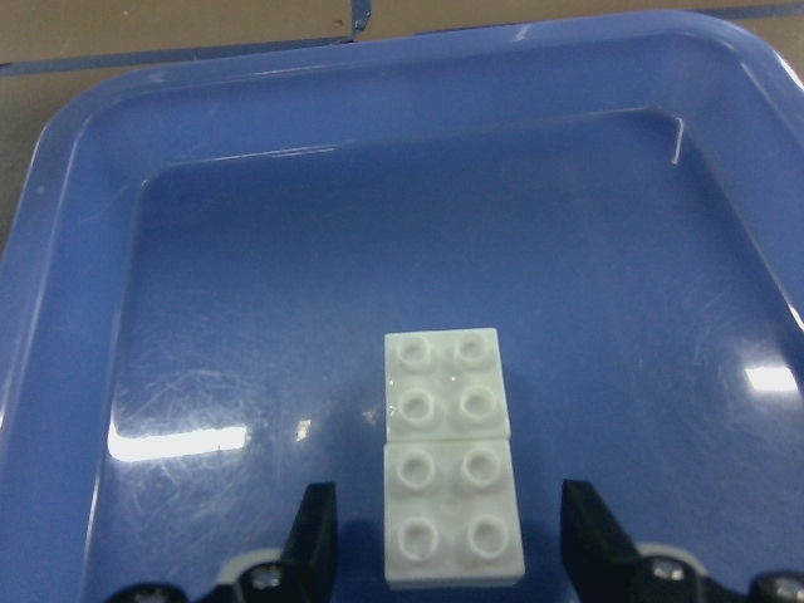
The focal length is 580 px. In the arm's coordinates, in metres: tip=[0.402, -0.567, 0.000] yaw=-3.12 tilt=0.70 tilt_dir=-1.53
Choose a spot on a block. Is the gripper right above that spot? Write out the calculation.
Block: at (445, 390)
Going straight down, the gripper lands at: (448, 515)
Offset right in the image ≈ 0.001 m
Offset up in the image ≈ 0.027 m
Image right, in the arm's axes = (cos(yaw), sin(yaw)) = (cos(-3.12), sin(-3.12)) = (-1.000, -0.022)
Image up, in the arm's axes = (-sin(yaw), cos(yaw)) = (0.022, -1.000)
Move = offset right × image right + offset up × image up = 0.001 × (-1.000, -0.022) + 0.027 × (0.022, -1.000) = (0.000, -0.027) m
New position = tip + move = (0.402, -0.567) + (0.000, -0.027) = (0.402, -0.594) m
Distance to move = √(0.000² + (-0.027)²) = 0.027 m
Lined up (within 0.02 m)? 0.027 ≥ 0.02, so no
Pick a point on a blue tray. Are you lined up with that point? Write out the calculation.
Blue tray: at (579, 187)
Going straight down, the gripper lands at: (448, 515)
Offset right in the image ≈ 0.056 m
Offset up in the image ≈ 0.116 m
Image right, in the arm's axes = (cos(yaw), sin(yaw)) = (cos(-3.12), sin(-3.12)) = (-1.000, -0.022)
Image up, in the arm's axes = (-sin(yaw), cos(yaw)) = (0.022, -1.000)
Move = offset right × image right + offset up × image up = 0.056 × (-1.000, -0.022) + 0.116 × (0.022, -1.000) = (-0.053, -0.117) m
New position = tip + move = (0.402, -0.567) + (-0.053, -0.117) = (0.349, -0.684) m
Distance to move = √((-0.053)² + (-0.117)²) = 0.128 m
Lined up (within 0.02 m)? 0.128 ≥ 0.02, so no
